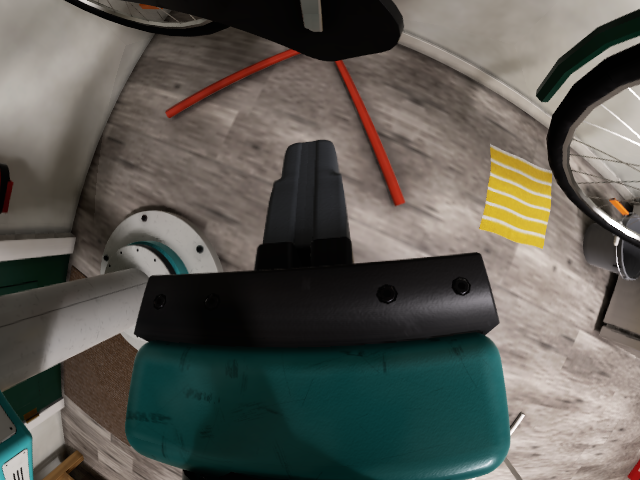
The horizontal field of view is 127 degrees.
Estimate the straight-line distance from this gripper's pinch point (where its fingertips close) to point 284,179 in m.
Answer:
0.031

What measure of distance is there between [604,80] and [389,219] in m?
0.709

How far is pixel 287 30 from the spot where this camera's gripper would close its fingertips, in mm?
293

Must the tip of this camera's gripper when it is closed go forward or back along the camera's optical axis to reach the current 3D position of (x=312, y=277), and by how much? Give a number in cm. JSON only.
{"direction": "back", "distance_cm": 5.9}

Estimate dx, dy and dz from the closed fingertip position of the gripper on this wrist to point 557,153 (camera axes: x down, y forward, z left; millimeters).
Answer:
(-121, 239, -417)

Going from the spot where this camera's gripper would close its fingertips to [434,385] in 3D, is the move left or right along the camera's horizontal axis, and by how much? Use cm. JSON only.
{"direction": "right", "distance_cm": 2.4}

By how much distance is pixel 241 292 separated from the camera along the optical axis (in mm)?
69

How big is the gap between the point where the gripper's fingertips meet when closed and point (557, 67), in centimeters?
35.0

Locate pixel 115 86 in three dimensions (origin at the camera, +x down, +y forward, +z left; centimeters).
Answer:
(-62.4, 84.5, 83.1)

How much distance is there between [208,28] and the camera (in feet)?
1.478

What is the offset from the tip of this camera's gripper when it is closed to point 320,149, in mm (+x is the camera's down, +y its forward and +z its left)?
(-5, -21, -2)

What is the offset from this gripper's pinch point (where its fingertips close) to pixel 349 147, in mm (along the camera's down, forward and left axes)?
(-258, 733, -93)

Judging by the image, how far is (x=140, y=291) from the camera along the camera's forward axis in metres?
0.693

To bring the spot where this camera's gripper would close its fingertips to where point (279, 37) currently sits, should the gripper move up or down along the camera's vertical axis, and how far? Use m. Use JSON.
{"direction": "up", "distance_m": 0.243}

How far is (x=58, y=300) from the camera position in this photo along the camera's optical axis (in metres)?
0.411

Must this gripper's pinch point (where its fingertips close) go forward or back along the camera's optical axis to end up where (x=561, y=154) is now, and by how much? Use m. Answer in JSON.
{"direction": "forward", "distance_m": 0.239}

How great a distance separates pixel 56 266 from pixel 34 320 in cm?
78.6

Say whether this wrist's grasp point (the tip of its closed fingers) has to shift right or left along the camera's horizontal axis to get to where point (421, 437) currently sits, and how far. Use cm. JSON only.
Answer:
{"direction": "right", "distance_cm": 2.1}

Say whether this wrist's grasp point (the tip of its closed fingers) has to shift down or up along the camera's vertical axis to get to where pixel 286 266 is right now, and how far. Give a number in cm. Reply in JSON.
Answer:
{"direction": "down", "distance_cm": 3.7}

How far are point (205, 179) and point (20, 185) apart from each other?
0.715 meters
